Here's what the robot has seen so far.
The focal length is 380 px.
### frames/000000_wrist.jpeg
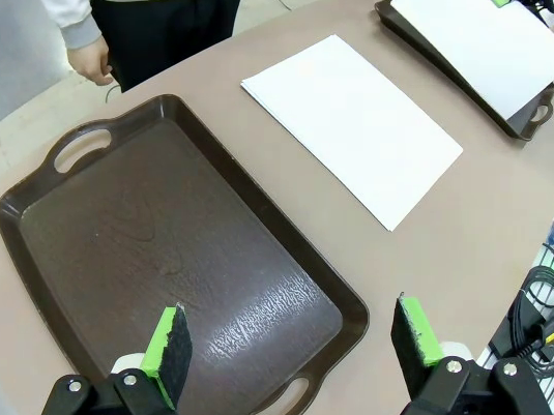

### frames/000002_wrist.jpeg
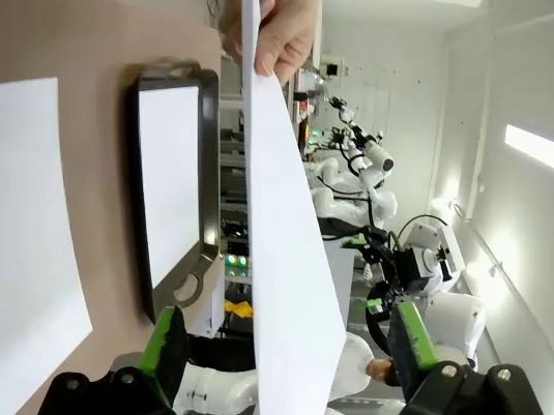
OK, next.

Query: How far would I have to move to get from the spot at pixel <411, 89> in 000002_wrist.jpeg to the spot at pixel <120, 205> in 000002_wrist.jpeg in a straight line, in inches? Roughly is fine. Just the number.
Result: 202
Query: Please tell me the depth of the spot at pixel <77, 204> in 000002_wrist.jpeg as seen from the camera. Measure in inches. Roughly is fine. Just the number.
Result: 14
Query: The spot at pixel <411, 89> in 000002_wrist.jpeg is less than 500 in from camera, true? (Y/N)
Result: Y
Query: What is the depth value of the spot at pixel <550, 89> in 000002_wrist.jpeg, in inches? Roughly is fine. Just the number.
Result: 86
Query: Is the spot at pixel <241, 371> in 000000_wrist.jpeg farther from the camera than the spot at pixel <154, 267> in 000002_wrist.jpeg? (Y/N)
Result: N
